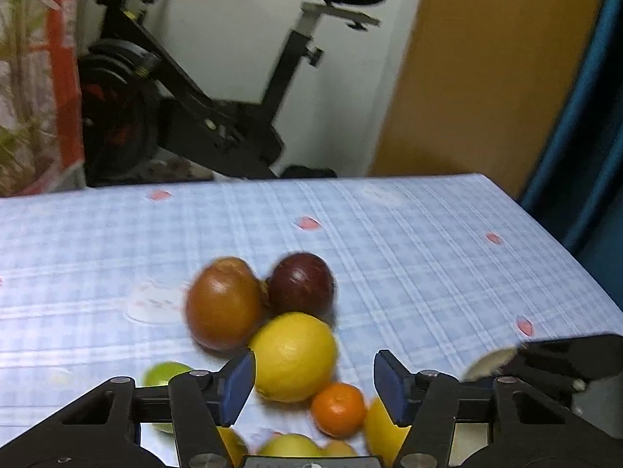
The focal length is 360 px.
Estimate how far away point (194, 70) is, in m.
1.081
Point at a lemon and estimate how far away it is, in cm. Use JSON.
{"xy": [296, 351], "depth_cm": 21.5}
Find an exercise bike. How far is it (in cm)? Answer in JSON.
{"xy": [216, 123], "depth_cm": 76.4}
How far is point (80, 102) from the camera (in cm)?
88.0
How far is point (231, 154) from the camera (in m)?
1.013
